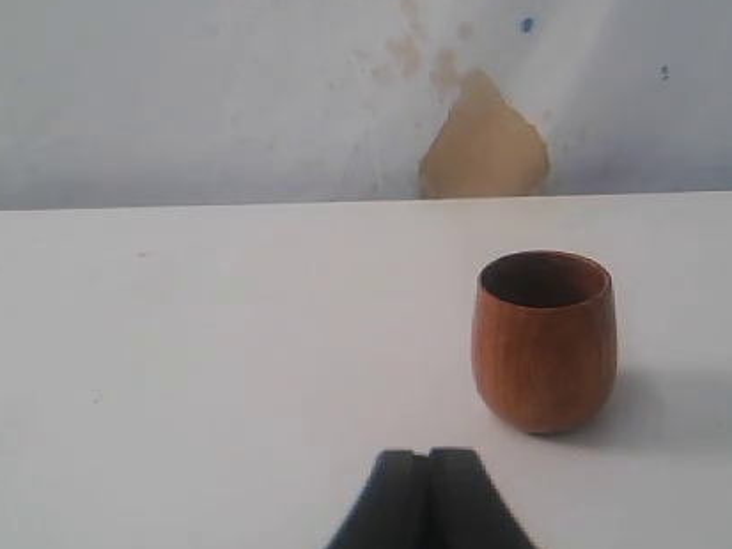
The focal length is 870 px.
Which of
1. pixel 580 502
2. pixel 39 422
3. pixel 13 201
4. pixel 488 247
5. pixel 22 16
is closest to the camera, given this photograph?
pixel 580 502

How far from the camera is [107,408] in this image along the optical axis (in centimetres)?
49.7

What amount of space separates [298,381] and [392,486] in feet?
1.331

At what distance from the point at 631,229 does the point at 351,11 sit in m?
0.287

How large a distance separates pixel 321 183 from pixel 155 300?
0.227 meters

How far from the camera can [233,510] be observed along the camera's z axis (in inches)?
16.06

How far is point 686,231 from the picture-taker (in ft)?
2.148

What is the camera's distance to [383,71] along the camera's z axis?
0.737 metres

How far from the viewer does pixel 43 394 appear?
51.7 cm

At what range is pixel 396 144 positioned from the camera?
0.766 meters

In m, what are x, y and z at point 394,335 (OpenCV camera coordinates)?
(0.018, 0.038, 0.543)

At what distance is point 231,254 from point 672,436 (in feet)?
1.228

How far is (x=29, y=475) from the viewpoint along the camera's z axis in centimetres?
44.7

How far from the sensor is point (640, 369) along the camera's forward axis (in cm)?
48.6

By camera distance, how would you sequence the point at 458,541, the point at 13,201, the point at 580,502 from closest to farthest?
the point at 458,541
the point at 580,502
the point at 13,201

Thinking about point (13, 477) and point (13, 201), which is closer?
point (13, 477)

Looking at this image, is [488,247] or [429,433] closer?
[429,433]

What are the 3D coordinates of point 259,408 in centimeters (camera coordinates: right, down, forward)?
(-5.8, 7.3, 48.2)

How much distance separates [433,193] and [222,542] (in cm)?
45.7

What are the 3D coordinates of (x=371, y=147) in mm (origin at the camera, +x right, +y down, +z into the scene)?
(5, -112, 770)

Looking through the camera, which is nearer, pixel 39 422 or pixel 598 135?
pixel 39 422

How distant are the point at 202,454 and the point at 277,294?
18.1 cm

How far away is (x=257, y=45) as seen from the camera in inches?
28.95
